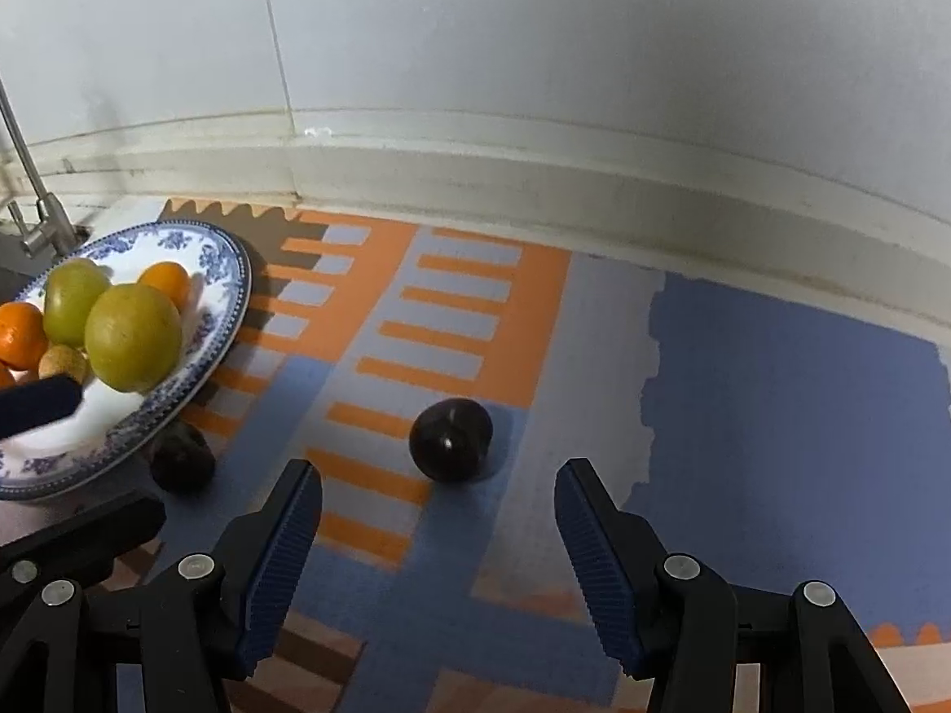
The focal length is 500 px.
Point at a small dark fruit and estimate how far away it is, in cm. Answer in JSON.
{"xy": [451, 436], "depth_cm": 16.2}
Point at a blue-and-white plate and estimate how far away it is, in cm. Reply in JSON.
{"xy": [52, 458], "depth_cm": 17.6}
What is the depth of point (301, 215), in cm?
30.1
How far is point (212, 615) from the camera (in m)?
0.067
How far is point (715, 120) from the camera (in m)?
0.216
